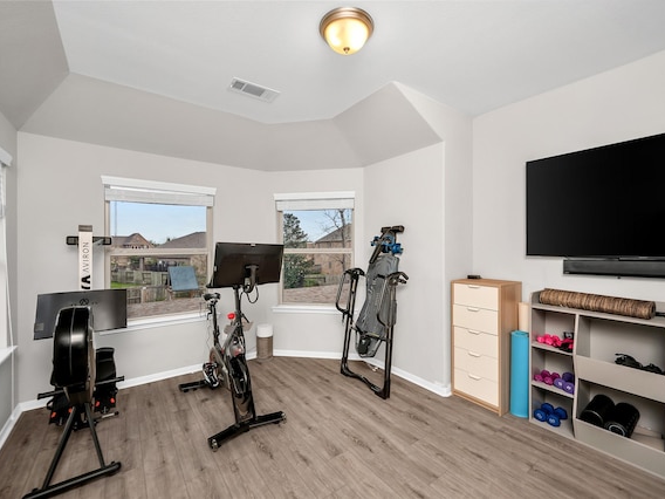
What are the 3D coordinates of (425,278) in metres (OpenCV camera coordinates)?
(0.98, 0.30, 3.25)

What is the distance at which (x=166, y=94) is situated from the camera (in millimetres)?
2820

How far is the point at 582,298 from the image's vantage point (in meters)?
2.34

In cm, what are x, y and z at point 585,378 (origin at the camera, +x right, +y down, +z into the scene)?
(187, 96, 227)

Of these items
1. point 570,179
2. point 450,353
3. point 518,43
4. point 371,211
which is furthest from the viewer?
point 371,211

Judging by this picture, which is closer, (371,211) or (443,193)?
(443,193)

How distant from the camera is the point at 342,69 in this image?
97.6 inches

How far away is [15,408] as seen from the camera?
267cm

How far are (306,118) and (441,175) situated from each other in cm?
158

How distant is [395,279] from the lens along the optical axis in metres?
3.05

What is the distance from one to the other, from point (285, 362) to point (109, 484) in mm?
2137

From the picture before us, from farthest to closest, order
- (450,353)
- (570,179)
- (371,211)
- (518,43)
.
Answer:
1. (371,211)
2. (450,353)
3. (570,179)
4. (518,43)

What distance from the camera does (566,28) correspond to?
200 cm

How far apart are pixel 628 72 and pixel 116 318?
4614 millimetres

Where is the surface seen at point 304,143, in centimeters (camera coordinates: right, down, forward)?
(-33, -128, 372)

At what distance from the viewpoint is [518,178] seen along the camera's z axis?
298 centimetres

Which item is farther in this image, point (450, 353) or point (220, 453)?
point (450, 353)

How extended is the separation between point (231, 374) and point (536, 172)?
3108mm

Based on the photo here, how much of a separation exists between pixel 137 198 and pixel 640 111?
4.53 metres

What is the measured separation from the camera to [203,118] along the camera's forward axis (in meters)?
3.20

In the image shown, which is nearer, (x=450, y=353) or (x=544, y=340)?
(x=544, y=340)

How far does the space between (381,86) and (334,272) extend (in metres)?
2.35

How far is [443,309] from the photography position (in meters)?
3.08
